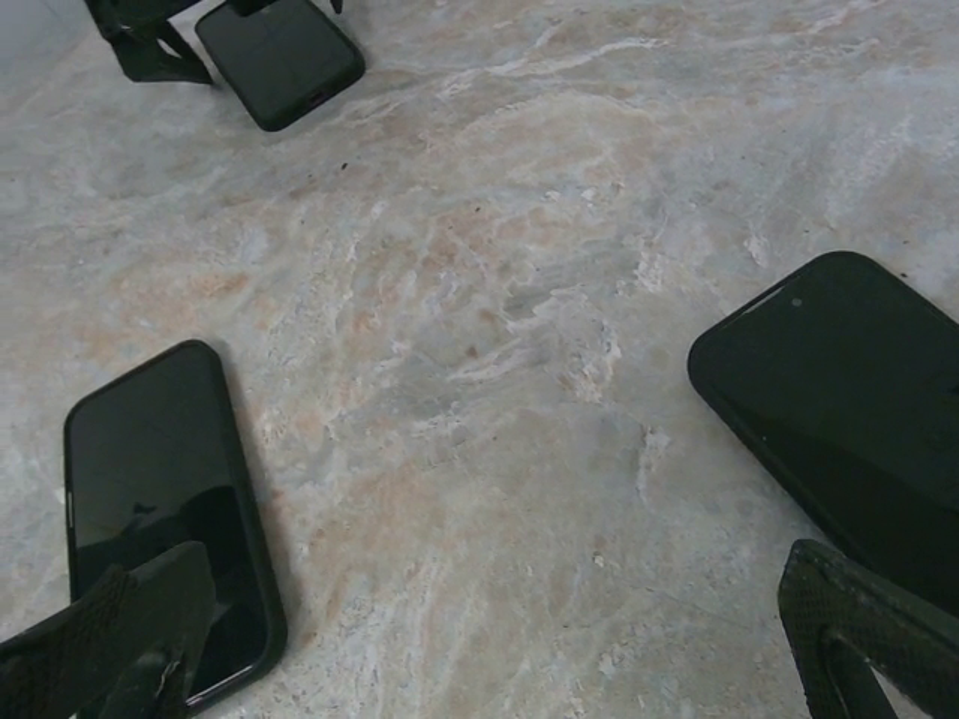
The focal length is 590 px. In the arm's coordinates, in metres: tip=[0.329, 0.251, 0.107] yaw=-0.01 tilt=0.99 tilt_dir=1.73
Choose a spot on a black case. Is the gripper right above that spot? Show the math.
Black case: pixel (267, 584)
Going straight down, the gripper lands at: (577, 629)
Gap right in the image ≈ -0.104 m
Gap up in the image ≈ 0.015 m
Image right, in the arm's axes = (cos(yaw), sin(yaw)) = (cos(-0.01), sin(-0.01)) = (1.000, -0.010)
Image up, in the arm's axes = (-sin(yaw), cos(yaw)) = (0.010, 1.000)
Move = gap right × image right + gap up × image up = -0.104 × (1.000, -0.010) + 0.015 × (0.010, 1.000) = (-0.104, 0.016) m
New position = tip + move = (0.329, 0.251) + (-0.104, 0.016) = (0.225, 0.267) m
Distance to move = √((-0.104)² + 0.016²) = 0.105 m
Lined up (within 0.02 m)? 0.105 ≥ 0.02, so no
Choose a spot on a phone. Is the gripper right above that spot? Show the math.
Phone: pixel (158, 478)
Going straight down, the gripper lands at: (577, 629)
Gap right in the image ≈ -0.162 m
Gap up in the image ≈ 0.056 m
Image right, in the arm's axes = (cos(yaw), sin(yaw)) = (cos(-0.01), sin(-0.01)) = (1.000, -0.010)
Image up, in the arm's axes = (-sin(yaw), cos(yaw)) = (0.010, 1.000)
Move = gap right × image right + gap up × image up = -0.162 × (1.000, -0.010) + 0.056 × (0.010, 1.000) = (-0.161, 0.058) m
New position = tip + move = (0.329, 0.251) + (-0.161, 0.058) = (0.168, 0.309) m
Distance to move = √((-0.161)² + 0.058²) = 0.171 m
Lined up (within 0.02 m)? 0.171 ≥ 0.02, so no
